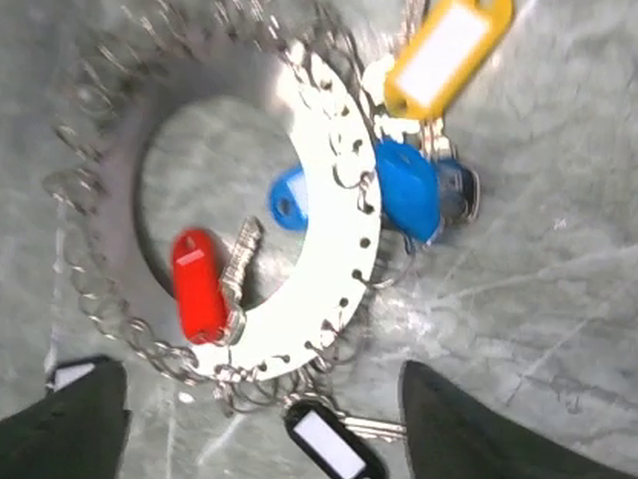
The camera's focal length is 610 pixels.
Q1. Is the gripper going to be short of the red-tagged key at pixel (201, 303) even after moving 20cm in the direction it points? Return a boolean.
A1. False

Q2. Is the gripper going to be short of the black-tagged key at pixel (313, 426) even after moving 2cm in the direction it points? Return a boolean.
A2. True

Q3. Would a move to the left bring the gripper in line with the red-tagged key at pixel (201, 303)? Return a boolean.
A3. True

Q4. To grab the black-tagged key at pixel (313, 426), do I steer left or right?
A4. Right

